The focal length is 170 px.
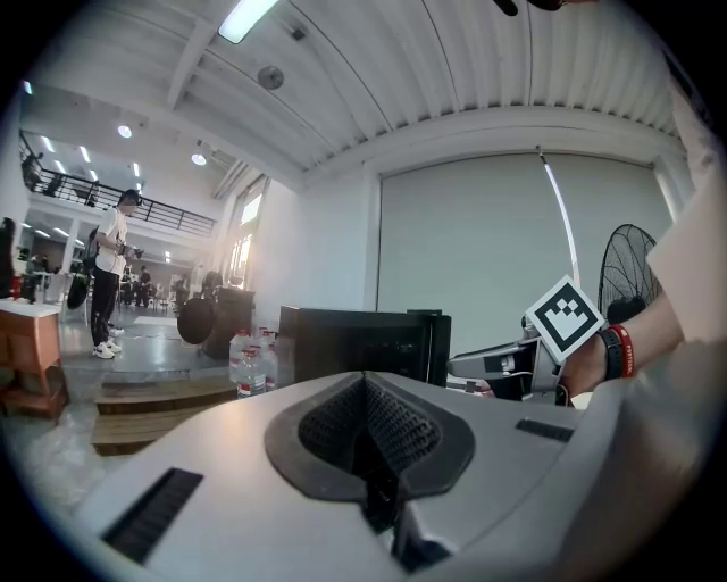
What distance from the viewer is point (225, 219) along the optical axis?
492.1 cm

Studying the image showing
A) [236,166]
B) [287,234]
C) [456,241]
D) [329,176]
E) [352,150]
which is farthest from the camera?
[236,166]

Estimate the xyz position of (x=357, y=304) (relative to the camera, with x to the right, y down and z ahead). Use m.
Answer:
(-0.056, 0.151, 1.626)

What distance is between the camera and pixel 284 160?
2011 millimetres

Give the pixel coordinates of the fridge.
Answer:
(358, 341)

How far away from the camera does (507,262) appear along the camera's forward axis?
1210mm

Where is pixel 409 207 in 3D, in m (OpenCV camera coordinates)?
(0.498, -0.870, 1.728)

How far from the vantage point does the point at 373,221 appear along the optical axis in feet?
5.853

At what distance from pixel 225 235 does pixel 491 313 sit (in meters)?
7.178

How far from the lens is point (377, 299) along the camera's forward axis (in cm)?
179.0

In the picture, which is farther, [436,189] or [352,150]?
[352,150]

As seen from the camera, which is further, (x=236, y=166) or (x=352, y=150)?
(x=236, y=166)

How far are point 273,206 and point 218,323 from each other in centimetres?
228.3

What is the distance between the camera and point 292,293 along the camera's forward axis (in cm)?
220.7

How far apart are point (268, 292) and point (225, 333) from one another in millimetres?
927

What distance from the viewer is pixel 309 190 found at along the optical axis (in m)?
2.340

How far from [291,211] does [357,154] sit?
1343mm

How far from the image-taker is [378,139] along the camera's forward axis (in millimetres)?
1659
